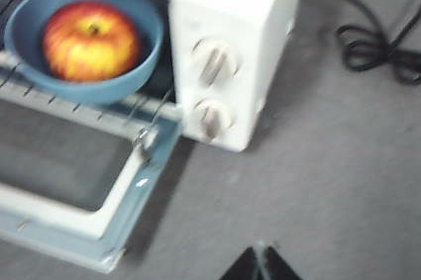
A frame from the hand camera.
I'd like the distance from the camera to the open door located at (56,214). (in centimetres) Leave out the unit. 39.5
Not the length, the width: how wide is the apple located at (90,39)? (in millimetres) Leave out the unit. 77
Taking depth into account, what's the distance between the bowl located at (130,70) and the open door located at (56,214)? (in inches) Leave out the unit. 5.6
